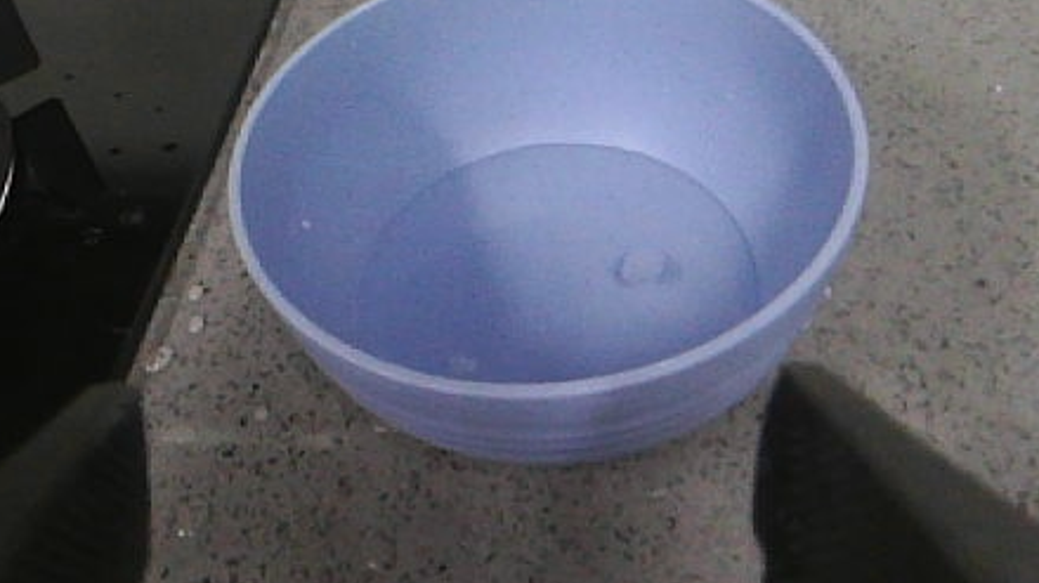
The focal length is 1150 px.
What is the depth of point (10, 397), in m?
0.324
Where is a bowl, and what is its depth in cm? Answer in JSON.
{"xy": [551, 201], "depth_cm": 33.9}
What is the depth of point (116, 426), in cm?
10.0
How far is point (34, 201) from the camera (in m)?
0.381
